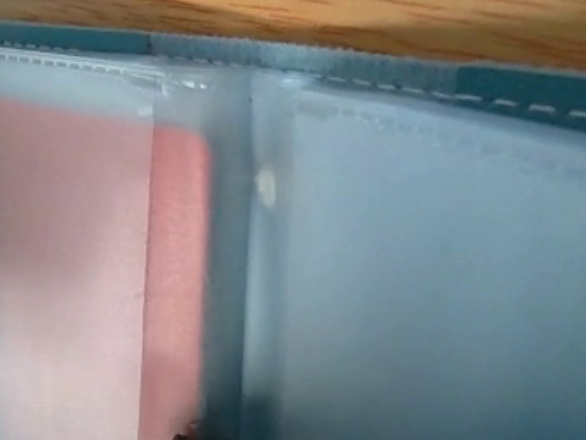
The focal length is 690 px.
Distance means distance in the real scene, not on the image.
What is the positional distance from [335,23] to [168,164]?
0.92 inches

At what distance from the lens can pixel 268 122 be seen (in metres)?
0.07

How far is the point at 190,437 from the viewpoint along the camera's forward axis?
3.37 inches

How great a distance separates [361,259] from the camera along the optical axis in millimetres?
72

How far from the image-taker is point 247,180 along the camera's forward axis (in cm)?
7.7

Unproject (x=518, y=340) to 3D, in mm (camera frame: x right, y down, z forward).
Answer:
(20, 11, 65)

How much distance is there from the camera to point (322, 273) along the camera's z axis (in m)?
0.07

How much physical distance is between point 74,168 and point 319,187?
32 mm

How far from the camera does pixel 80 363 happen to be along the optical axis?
0.09 metres

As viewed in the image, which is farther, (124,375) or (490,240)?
(124,375)

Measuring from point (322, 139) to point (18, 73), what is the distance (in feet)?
0.14

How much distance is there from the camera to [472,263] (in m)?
0.07

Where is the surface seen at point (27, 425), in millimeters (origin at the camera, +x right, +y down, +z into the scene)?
(-41, 32, 102)

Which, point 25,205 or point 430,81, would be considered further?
point 25,205

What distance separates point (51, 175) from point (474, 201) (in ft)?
0.17

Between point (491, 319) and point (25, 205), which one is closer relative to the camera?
point (491, 319)

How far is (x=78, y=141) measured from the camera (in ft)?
0.27

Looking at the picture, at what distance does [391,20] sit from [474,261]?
2.5cm

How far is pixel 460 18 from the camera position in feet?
0.22

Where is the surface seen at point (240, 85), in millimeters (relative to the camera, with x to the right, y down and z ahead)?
(-6, -14, 74)

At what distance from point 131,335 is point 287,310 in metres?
0.02
